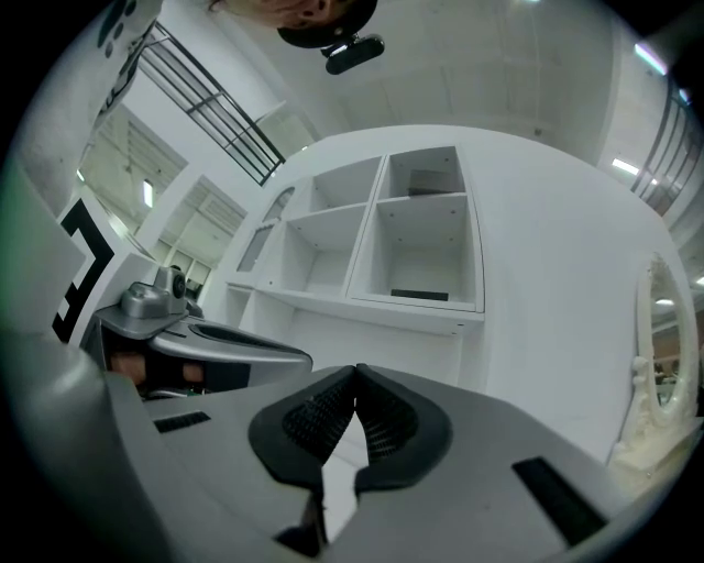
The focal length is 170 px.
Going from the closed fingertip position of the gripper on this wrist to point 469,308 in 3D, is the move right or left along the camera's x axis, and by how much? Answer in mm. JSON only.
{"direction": "right", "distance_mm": 233}

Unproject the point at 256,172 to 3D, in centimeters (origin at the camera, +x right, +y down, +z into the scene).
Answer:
(-160.4, -178.1, 222.5)

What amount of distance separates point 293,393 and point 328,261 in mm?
768

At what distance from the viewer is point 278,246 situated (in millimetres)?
667

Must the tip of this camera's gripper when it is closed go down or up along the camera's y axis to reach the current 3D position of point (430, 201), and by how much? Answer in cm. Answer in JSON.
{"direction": "up", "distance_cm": 27.9}

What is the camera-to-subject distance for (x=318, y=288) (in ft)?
2.545

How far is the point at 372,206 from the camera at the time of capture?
0.491 m

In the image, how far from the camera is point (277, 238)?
66.0 centimetres

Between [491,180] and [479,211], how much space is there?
54.3 centimetres

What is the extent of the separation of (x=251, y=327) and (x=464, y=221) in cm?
82.5

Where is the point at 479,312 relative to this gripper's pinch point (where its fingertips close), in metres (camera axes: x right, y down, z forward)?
(0.249, 0.011, 0.170)

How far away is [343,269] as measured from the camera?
0.751 m

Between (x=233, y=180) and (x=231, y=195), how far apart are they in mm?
206

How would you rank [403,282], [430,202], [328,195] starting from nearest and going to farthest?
[430,202] → [403,282] → [328,195]

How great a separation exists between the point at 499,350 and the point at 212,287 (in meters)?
2.161

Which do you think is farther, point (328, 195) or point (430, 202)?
point (328, 195)

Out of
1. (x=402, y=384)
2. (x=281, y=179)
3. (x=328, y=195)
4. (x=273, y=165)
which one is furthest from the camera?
(x=273, y=165)

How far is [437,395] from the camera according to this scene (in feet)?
0.211

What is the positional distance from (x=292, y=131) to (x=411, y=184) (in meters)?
3.149

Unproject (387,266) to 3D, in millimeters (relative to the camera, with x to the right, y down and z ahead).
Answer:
(124, -50, 608)

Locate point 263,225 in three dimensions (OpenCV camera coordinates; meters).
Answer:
(-0.462, -0.275, 0.764)

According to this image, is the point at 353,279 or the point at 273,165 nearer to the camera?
the point at 353,279

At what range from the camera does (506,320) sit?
0.405 meters

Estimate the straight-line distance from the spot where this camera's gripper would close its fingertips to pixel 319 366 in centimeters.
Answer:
61.0

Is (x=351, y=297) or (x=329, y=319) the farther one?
(x=329, y=319)

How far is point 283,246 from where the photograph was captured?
2.245 feet

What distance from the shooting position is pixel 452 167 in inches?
21.33
